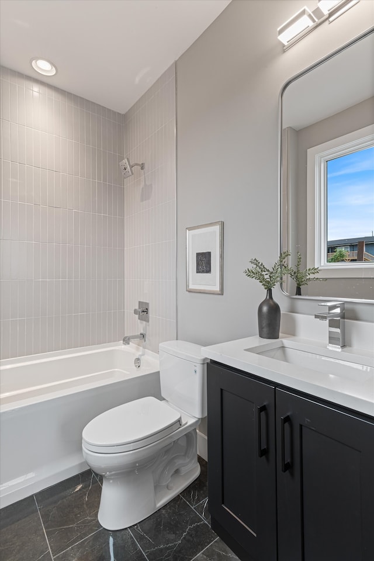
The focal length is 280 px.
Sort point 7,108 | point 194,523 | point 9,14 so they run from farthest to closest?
point 7,108 → point 9,14 → point 194,523

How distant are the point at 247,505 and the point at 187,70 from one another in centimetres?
247

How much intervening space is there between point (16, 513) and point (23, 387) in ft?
2.91

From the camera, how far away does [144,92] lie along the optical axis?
7.95ft

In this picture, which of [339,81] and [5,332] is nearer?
[339,81]

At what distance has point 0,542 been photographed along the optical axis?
124 centimetres

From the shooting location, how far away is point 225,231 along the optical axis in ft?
5.48

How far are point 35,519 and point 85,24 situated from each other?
9.21 feet

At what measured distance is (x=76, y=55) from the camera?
2.02 m

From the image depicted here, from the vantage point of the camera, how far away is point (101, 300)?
8.69 ft

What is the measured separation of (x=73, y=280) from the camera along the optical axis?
97.6 inches

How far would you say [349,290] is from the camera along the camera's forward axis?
1125 mm

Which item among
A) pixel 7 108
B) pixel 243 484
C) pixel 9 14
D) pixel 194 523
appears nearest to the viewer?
pixel 243 484

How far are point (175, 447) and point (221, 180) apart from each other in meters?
1.58

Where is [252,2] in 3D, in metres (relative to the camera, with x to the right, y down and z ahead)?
(0.35, -1.48, 1.49)

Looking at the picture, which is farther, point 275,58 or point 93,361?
point 93,361

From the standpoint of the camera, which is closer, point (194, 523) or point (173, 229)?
point (194, 523)

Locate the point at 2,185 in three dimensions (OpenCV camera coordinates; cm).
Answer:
(-140, -72, 212)

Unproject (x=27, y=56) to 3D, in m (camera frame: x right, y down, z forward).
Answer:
(-1.15, -1.61, 2.02)

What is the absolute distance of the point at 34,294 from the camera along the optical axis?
228cm

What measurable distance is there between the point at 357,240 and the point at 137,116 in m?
2.29

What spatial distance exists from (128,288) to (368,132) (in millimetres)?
2164

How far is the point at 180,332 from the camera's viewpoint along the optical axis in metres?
2.04
